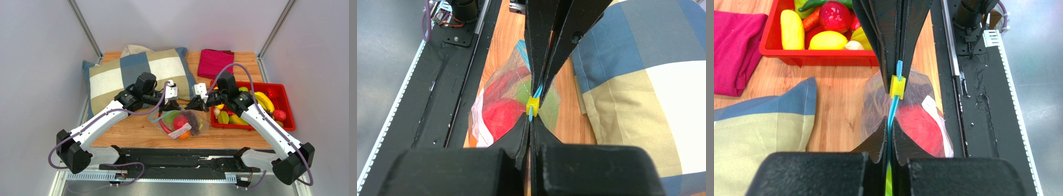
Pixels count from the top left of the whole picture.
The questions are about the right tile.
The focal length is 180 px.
[request] What's the depth of the yellow slider at (x=897, y=87) in this frame? Measure in centimeters.
[reply] The picture puts the yellow slider at (x=897, y=87) at a depth of 11.6 centimeters.
[request] Work out which of the zipper strip at (x=889, y=124) and pixel (x=822, y=48) is closer to the camera.
[reply] Depth-wise, of the zipper strip at (x=889, y=124) and pixel (x=822, y=48), the nearer is the zipper strip at (x=889, y=124).
[request] how far apart the zipper strip at (x=889, y=124) and pixel (x=912, y=36)
Measure in centimeters.
[reply] In the real scene, the zipper strip at (x=889, y=124) and pixel (x=912, y=36) are separated by 6.1 centimeters, point to point.
[request] What's the camera depth reading for pixel (x=1048, y=26)? Measure in centimeters.
[reply] As far as I can tell, pixel (x=1048, y=26) is 44.8 centimeters from the camera.
